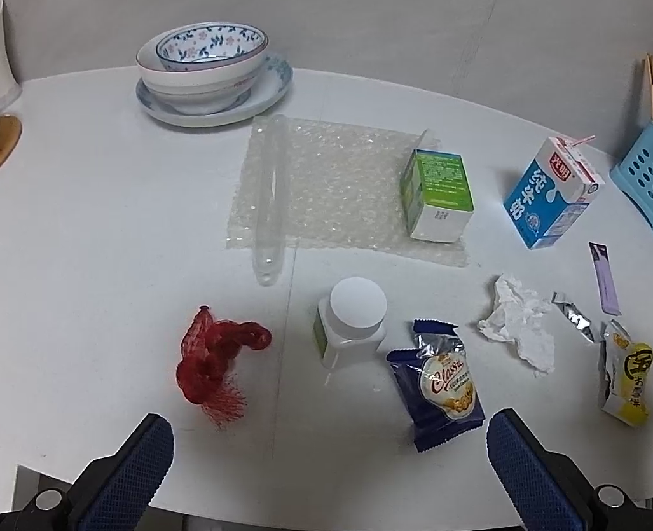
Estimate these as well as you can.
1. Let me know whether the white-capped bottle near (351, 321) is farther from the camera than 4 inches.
yes
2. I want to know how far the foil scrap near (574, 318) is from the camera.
about 13.4 inches
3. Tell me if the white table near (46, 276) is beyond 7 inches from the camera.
yes
